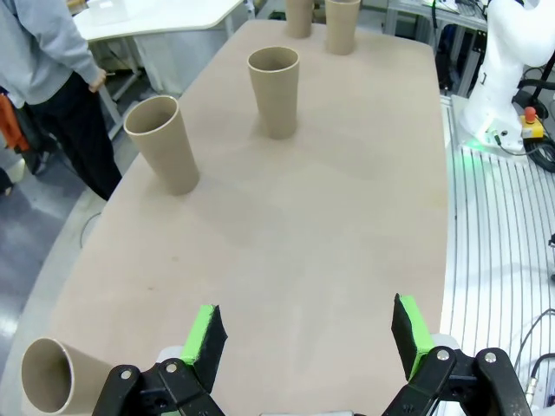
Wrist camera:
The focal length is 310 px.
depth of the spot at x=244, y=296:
43.4cm
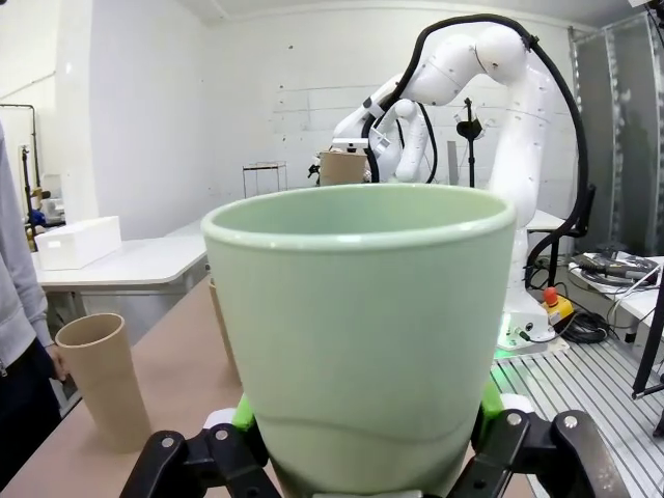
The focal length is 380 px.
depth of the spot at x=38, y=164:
317.8cm
